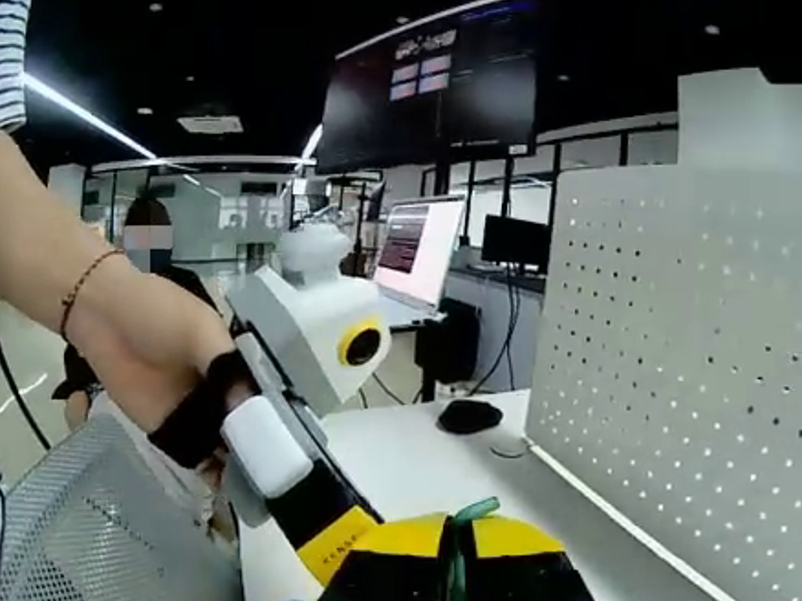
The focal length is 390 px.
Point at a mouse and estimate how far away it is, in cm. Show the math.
Position in the image: (467, 416)
Edge pixels: (440, 417), (502, 417)
Apparent span = 502 - 440 = 62 px
Actual span ≈ 9.7 cm
Depth = focal length · actual span / apparent span = 390 · 9.7 / 62 = 61.0 cm
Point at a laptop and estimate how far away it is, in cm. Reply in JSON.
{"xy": [418, 246], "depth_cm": 83.8}
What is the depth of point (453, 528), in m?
0.10
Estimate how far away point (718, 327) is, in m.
0.27
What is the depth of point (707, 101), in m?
2.08
